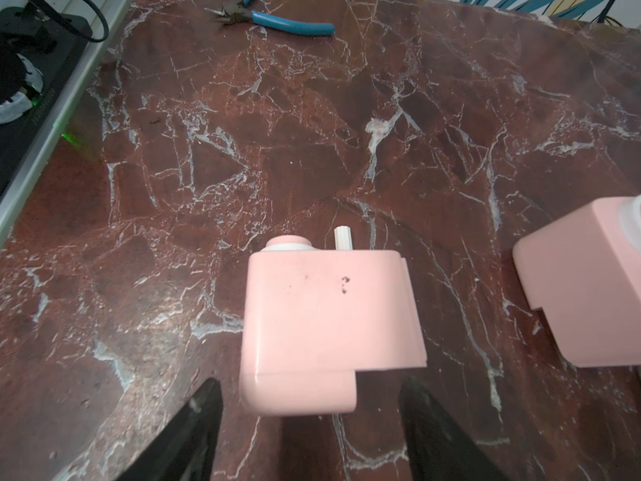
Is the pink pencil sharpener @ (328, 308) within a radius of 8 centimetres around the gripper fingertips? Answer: yes
